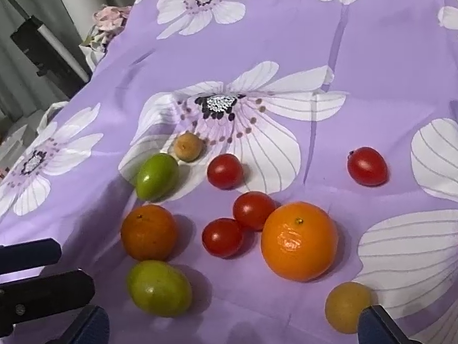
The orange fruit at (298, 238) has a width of 4.3 cm.
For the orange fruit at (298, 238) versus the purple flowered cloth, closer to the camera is the orange fruit.
